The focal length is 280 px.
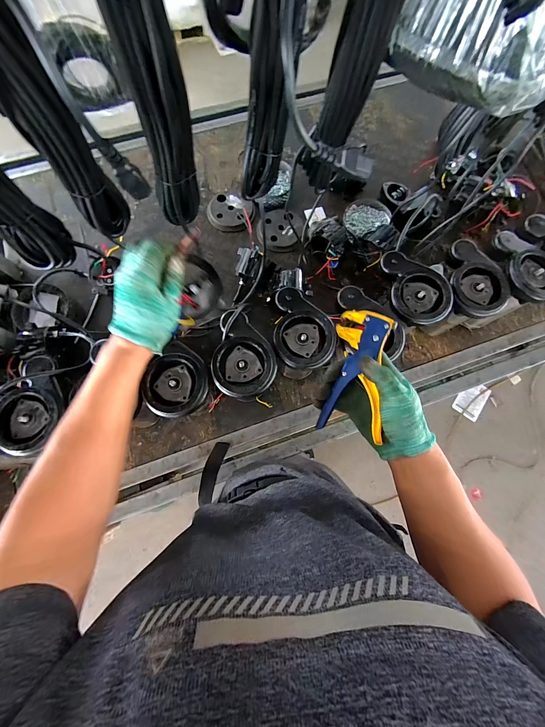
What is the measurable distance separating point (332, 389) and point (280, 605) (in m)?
0.230

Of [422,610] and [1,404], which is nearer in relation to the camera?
[422,610]

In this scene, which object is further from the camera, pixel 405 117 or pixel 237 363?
pixel 405 117

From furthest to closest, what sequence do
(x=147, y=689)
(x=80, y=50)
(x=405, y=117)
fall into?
(x=405, y=117)
(x=80, y=50)
(x=147, y=689)

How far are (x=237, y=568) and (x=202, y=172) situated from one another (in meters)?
0.963

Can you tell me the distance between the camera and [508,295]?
0.548m

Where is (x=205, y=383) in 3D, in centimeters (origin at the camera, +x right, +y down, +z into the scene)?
(-12.0, 3.6, 50.7)

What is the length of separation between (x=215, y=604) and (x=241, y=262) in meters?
0.633

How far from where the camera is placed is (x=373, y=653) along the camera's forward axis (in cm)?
17.9

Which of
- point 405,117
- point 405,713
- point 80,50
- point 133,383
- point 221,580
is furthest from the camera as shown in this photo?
point 405,117

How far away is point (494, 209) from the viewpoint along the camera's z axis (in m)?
0.742

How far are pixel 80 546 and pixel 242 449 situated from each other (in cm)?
38.9

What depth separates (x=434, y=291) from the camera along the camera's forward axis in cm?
55.8

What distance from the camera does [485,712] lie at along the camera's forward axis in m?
0.159

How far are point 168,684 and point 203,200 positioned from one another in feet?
3.067

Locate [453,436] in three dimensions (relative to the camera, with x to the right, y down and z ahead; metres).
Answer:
(0.920, 0.370, 1.433)

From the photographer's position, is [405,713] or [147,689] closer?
[405,713]

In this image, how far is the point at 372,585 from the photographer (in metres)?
0.225

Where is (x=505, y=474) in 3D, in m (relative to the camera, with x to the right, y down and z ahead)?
(1.178, 0.560, 1.423)

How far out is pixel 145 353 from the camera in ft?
1.135

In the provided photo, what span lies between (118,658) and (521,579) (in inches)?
16.08

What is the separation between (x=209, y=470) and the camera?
0.526 metres

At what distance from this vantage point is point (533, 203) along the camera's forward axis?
76.8 centimetres
